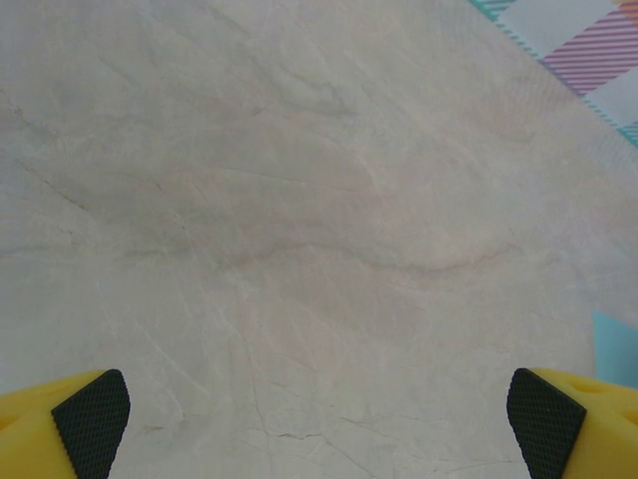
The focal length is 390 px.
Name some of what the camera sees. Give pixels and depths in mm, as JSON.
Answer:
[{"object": "cyan sheet", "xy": [620, 344], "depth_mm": 405}]

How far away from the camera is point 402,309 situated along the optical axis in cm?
28.4

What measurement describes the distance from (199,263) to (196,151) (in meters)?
0.071

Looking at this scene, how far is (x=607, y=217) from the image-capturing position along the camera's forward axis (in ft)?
1.510

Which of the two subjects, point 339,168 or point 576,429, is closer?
point 576,429

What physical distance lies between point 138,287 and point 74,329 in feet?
0.115

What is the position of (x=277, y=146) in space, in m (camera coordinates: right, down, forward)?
(-0.025, -0.065, 0.270)

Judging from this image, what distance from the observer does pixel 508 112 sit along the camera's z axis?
1.368 feet

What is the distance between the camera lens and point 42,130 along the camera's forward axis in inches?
8.09

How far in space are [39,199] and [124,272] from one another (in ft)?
0.182

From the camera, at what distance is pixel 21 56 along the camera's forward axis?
210 millimetres

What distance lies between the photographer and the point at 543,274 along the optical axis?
373 mm

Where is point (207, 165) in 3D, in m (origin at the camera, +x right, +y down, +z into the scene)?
(-0.066, -0.047, 0.243)

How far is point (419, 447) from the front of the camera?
26.2 centimetres

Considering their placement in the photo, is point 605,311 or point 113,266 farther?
point 605,311

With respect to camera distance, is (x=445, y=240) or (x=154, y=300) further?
(x=445, y=240)

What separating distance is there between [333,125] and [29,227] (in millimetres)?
205

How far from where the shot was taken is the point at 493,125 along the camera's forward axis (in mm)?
398
